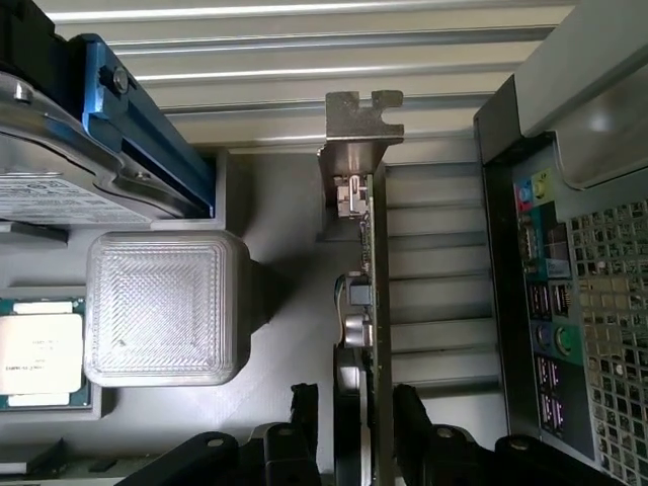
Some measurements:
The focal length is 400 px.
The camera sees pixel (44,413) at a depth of 19 centimeters.
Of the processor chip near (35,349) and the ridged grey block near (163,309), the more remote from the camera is the processor chip.
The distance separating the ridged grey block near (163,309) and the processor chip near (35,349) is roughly 17 centimeters.
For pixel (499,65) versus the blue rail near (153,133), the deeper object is pixel (499,65).
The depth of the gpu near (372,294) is 14 centimeters.
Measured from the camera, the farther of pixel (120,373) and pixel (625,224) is pixel (625,224).
